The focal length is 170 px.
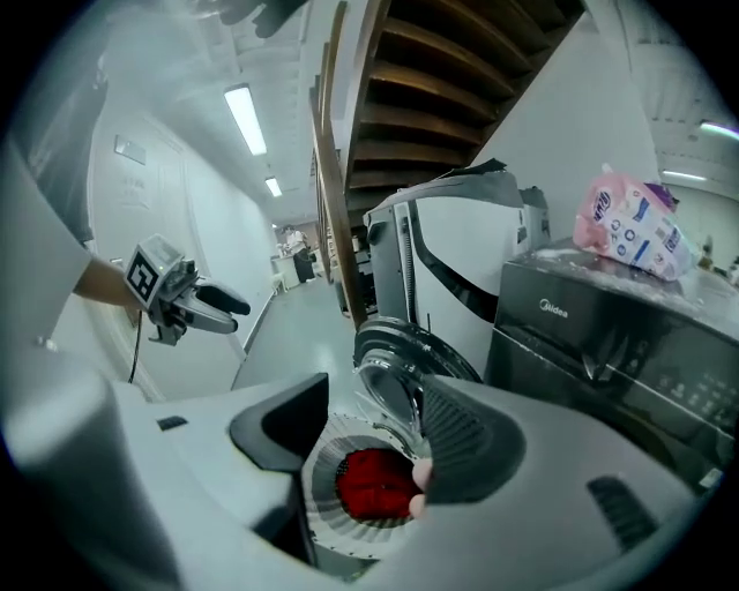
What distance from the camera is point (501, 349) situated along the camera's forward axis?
290mm

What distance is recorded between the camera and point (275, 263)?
12.420 feet

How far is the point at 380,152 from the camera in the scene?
42.77 inches

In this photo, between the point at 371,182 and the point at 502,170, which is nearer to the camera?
the point at 502,170

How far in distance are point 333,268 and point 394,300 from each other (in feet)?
4.07

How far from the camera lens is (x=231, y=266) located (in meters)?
1.84

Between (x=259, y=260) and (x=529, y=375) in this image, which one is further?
(x=259, y=260)

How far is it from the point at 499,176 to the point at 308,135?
279.4 cm

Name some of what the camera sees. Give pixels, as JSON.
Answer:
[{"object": "clothes", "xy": [373, 484]}]

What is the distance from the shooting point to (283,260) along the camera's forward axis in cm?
373.0

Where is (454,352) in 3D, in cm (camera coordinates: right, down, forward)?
(16.2, 12.7, 33.2)

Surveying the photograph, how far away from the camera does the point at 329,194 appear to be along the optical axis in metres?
1.28

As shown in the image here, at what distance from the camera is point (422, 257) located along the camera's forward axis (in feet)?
1.96

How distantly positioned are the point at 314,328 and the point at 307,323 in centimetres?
20.6

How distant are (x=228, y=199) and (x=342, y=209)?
2.14 meters

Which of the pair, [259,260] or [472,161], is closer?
[472,161]

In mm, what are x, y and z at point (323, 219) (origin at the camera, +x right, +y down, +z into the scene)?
(-726, -996, 2266)

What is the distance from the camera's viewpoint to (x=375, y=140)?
3.416 ft
